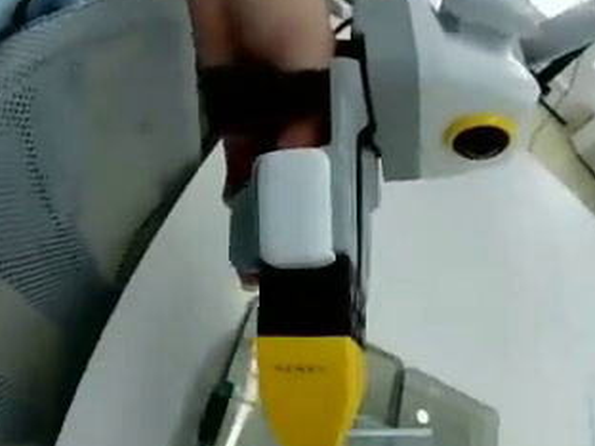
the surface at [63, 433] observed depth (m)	0.188
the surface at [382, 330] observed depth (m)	0.325
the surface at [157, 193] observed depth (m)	0.322
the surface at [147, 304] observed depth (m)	0.259
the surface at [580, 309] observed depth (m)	0.515
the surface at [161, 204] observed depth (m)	0.330
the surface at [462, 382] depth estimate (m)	0.329
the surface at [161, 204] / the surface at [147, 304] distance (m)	0.100
